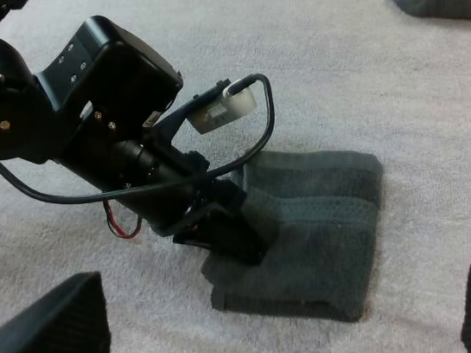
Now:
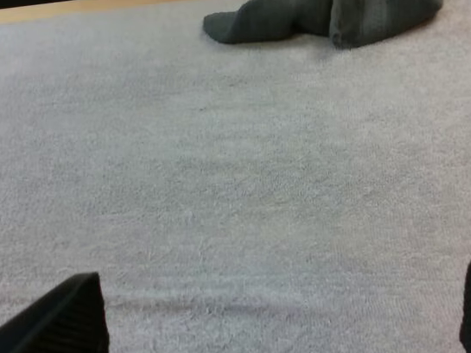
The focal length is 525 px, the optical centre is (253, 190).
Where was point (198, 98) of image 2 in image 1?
[379, 80]
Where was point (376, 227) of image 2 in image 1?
out of view
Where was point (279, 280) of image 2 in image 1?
[450, 302]
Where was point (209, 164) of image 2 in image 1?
[387, 161]
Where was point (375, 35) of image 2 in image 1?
out of view
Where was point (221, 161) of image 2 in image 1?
[399, 159]
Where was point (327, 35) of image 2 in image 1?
out of view
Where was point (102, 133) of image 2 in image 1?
[282, 107]
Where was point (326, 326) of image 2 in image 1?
out of view
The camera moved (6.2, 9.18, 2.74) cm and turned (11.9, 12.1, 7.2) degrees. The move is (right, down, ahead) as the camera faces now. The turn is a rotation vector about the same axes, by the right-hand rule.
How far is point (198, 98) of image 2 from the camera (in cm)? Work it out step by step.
Same point in image 1: (379, 80)
Lens distortion: small
Without the rotation = (379, 80) rotated by (-11.9, -12.1, -7.2) degrees = (257, 185)
Disparity in y = 185 - 98 = 87 px
Pixels from centre = 185 - 190 = -5 px
Depth = (focal length * move down - pixels from centre * move ahead) / disparity = (525 * 9.18 - (-5) * 2.74) / 87 = (4819.5 - (-13.7)) / 87 = 4833.2 / 87 = 55.6 cm
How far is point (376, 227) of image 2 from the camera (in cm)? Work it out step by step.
Same point in image 1: out of view, so can't triangulate
Depth by eye: about 39.9 cm
